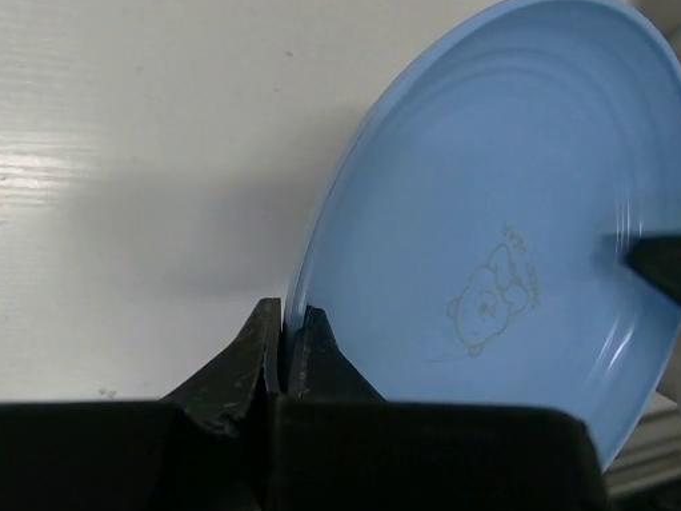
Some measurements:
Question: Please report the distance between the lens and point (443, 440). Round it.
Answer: Close to 0.03 m.

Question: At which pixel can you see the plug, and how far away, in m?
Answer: I don't see a plug.

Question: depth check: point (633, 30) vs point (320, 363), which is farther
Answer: Point (633, 30) is further away.

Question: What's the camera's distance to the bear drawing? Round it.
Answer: Its depth is about 0.19 m.

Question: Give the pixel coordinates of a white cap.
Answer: I don't see the white cap anywhere in the frame.

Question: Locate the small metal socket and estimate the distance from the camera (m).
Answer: I don't see a small metal socket.

